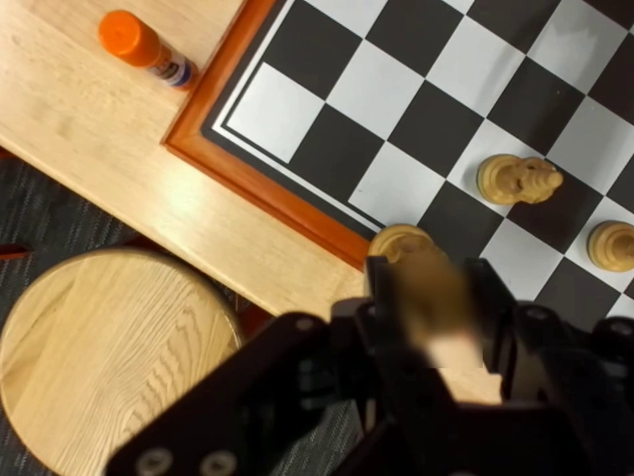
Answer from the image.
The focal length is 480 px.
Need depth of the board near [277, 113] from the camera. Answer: 0.268 m
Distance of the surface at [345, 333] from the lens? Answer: 0.124 m
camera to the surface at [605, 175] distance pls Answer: 0.259 m
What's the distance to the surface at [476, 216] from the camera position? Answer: 0.266 m
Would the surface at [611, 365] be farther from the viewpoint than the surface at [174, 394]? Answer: no
